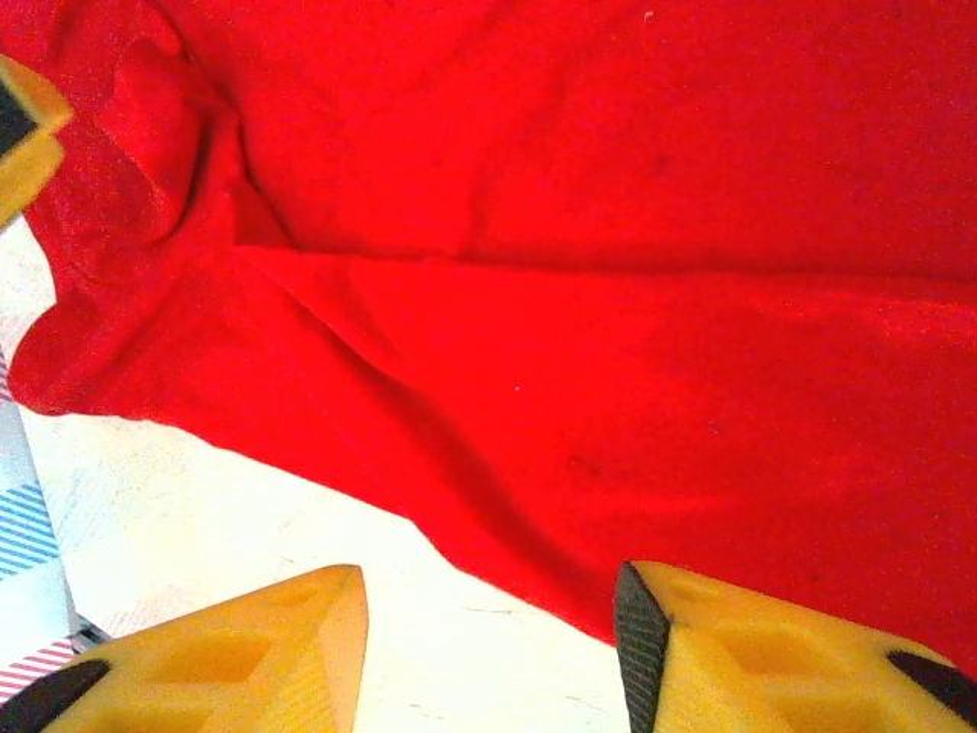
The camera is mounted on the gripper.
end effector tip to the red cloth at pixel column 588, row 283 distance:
101mm
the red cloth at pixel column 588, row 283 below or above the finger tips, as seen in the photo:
above
